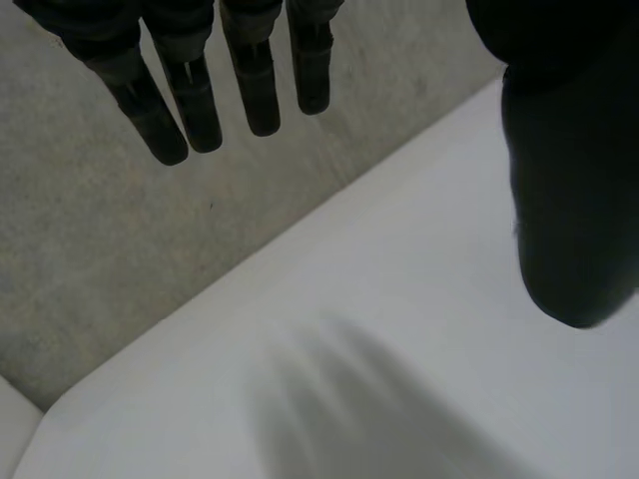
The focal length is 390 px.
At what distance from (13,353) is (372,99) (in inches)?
26.01

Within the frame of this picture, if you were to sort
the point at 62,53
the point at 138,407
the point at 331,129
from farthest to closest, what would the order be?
1. the point at 331,129
2. the point at 62,53
3. the point at 138,407

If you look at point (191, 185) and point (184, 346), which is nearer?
point (184, 346)

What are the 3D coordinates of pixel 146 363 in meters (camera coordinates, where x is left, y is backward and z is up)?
(0.215, -0.482, -0.150)

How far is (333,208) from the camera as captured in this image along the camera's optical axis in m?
0.607

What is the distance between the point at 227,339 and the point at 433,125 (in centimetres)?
52.9

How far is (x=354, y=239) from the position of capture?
459 millimetres

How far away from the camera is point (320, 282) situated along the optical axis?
412 mm

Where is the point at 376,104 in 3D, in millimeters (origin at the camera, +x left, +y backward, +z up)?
(-97, -672, 238)

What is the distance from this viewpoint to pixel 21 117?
493 mm

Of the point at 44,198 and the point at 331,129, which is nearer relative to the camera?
the point at 44,198

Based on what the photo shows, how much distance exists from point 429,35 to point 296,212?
1.299 ft

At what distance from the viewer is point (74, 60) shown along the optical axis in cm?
50.0

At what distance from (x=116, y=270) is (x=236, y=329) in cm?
25.0

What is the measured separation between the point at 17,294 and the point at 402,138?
63.6cm

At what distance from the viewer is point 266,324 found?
0.401m

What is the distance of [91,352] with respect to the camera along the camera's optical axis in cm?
56.8

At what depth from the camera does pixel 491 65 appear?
2.452ft

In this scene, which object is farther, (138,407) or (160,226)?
(160,226)

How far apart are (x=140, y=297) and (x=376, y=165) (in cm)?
44.0

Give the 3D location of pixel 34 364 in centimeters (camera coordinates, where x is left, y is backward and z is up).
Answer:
(40.0, -54.3, -17.1)

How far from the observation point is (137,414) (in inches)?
15.19

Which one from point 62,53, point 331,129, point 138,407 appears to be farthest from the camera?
point 331,129
